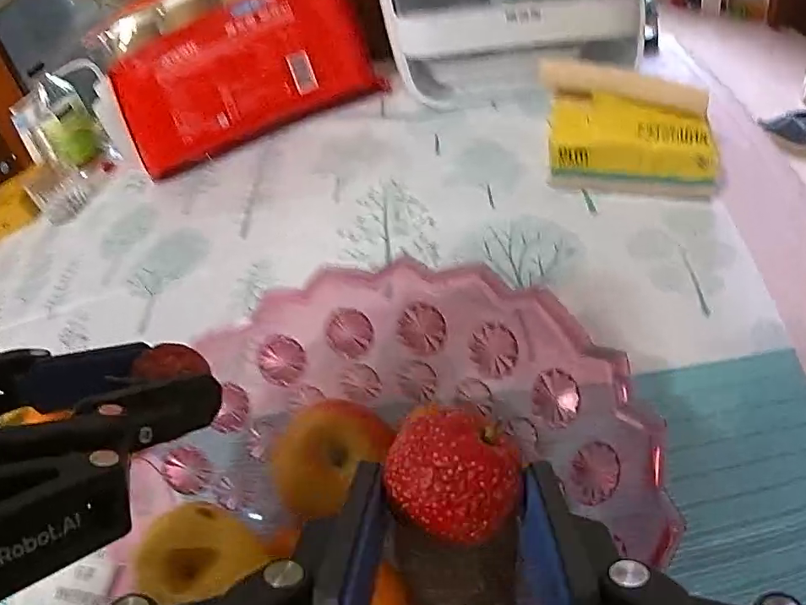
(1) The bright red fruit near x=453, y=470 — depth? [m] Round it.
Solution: 0.11 metres, roughly.
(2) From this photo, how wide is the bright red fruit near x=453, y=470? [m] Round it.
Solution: Looks like 0.03 metres.
